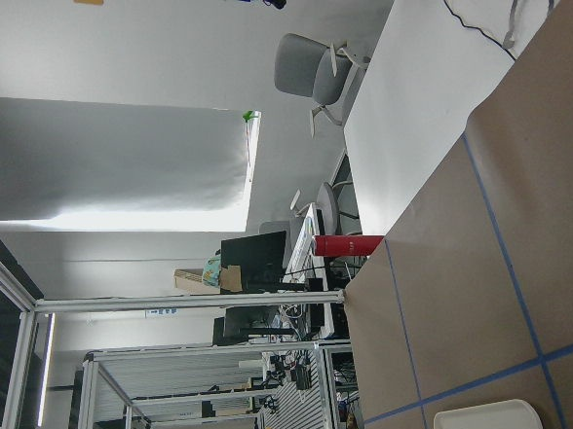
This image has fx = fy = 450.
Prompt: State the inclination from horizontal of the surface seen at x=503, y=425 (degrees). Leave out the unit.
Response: 1

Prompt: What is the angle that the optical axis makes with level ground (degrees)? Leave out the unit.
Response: 10

